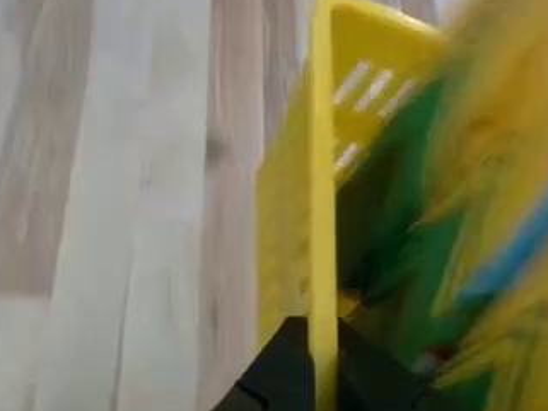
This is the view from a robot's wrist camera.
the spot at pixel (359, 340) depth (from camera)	3.6 in.
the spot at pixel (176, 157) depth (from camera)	15.3 in.
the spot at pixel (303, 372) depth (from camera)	3.0 in.
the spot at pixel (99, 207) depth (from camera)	14.0 in.
